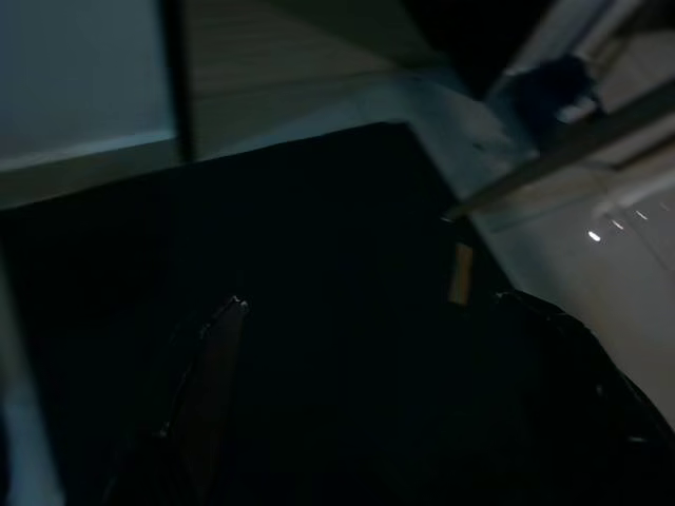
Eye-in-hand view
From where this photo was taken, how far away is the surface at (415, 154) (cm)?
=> The surface at (415, 154) sits about 100 centimetres away.
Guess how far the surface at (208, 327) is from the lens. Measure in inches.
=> I'd say 3 inches.
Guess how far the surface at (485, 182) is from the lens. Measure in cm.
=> I'd estimate 103 centimetres.
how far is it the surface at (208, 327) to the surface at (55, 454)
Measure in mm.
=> 718 millimetres or so.
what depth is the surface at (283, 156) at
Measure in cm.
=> Somewhere near 90 centimetres.
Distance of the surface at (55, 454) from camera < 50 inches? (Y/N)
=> Y
